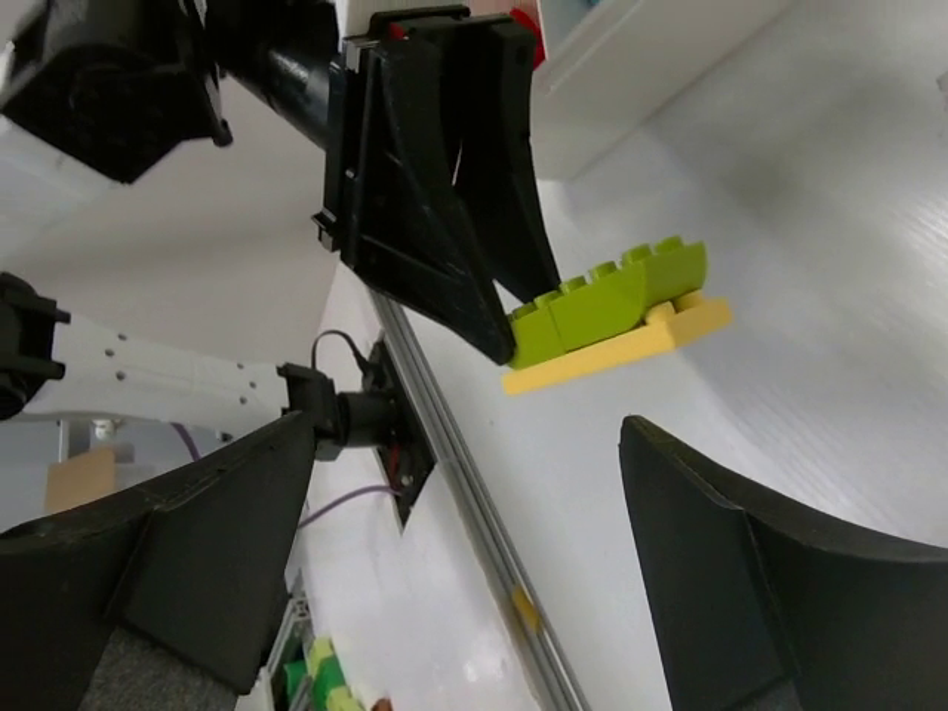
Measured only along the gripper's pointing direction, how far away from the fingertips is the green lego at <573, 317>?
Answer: 55 millimeters
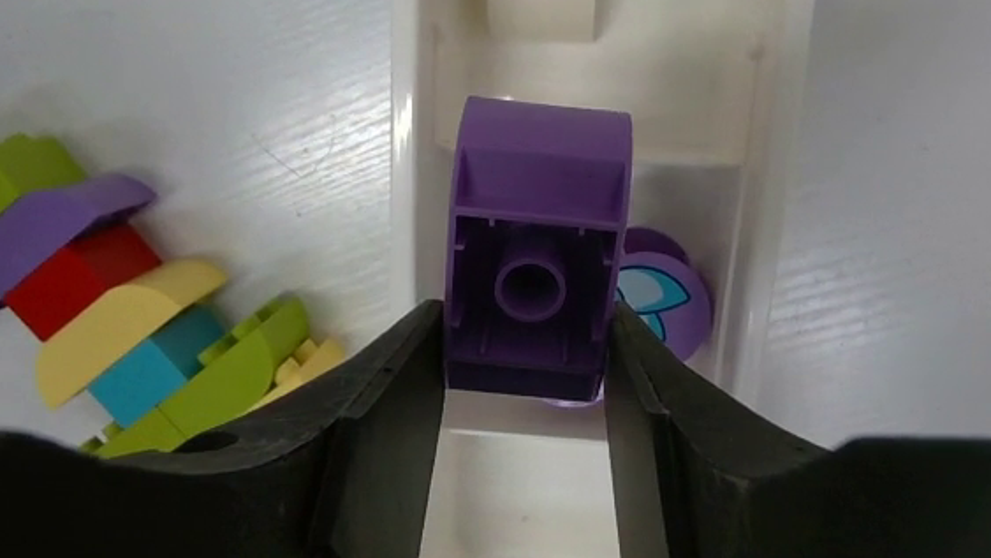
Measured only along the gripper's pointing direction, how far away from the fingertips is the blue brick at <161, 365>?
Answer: 28 millimeters
